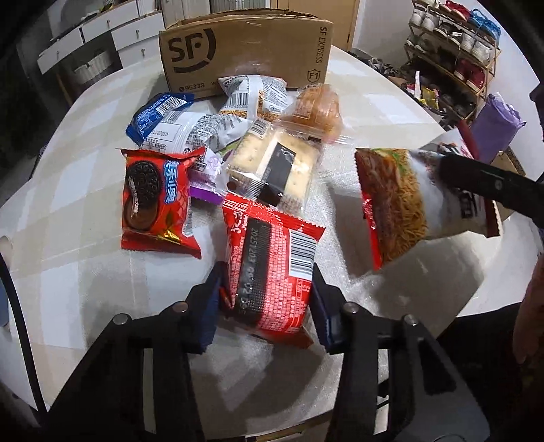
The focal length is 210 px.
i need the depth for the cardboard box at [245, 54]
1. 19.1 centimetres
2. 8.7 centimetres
1
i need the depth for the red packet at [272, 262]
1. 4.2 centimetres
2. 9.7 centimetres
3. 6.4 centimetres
2
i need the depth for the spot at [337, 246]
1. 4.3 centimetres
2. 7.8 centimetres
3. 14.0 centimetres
3
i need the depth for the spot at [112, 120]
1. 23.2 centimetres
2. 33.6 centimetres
1
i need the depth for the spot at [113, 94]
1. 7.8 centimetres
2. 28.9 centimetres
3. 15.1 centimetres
2
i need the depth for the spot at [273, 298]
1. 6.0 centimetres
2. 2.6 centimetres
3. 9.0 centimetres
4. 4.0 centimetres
3
